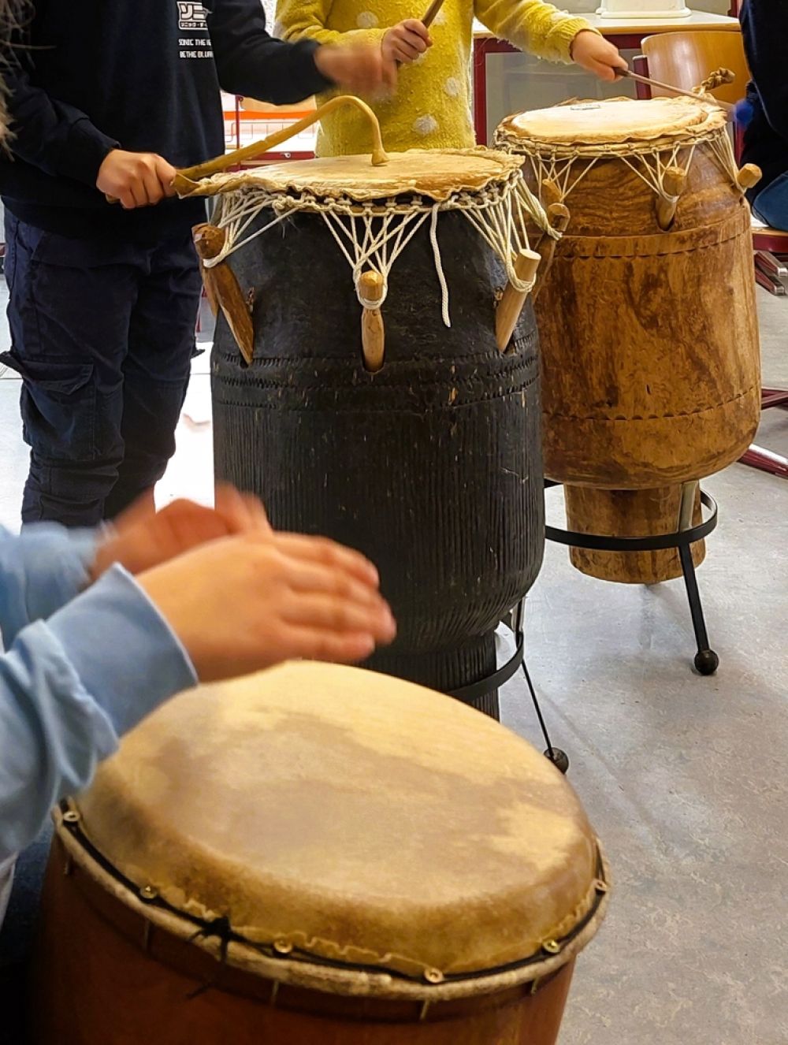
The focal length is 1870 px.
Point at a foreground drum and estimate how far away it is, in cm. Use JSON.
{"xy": [388, 384], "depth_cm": 204.1}
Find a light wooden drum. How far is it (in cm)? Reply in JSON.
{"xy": [643, 311], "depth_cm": 244.5}
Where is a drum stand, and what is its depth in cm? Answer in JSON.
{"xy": [659, 544], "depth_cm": 265.4}
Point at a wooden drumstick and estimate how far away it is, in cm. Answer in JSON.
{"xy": [274, 140], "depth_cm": 215.6}
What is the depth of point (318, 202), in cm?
202.5
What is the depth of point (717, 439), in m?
2.54
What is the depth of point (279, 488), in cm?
209.9
